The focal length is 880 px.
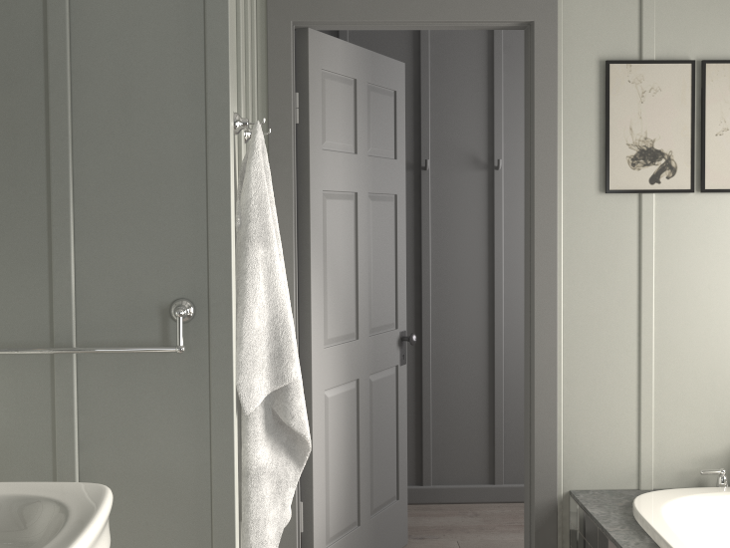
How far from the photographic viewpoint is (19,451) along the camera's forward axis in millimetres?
2038

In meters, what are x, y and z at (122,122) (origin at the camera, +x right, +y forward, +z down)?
(-0.56, 2.00, -0.35)

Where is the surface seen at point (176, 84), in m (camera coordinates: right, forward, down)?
(-0.43, 2.01, -0.44)

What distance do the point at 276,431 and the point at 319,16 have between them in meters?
1.48

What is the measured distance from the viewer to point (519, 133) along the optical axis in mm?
4390

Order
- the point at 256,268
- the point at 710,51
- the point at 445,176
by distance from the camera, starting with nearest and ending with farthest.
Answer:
the point at 256,268, the point at 710,51, the point at 445,176

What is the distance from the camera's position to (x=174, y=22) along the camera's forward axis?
2.00 metres

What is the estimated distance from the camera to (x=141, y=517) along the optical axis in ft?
6.76

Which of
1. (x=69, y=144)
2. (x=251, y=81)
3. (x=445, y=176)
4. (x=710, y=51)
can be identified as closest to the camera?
(x=69, y=144)

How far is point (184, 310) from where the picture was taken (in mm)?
2001

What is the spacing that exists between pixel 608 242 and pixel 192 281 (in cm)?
166

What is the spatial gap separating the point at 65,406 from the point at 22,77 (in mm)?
760

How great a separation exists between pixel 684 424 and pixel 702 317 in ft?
1.27

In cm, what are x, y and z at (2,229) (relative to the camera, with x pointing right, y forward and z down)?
(-83, 201, -10)

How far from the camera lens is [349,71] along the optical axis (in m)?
3.33

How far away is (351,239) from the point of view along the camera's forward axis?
337 centimetres

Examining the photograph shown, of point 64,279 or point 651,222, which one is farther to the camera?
point 651,222

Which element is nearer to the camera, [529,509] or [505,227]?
[529,509]

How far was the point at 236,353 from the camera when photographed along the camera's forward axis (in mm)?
2088

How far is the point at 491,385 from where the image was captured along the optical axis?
446 cm

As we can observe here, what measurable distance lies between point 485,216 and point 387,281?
947mm

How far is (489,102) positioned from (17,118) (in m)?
2.81

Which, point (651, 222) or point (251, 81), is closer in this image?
point (251, 81)
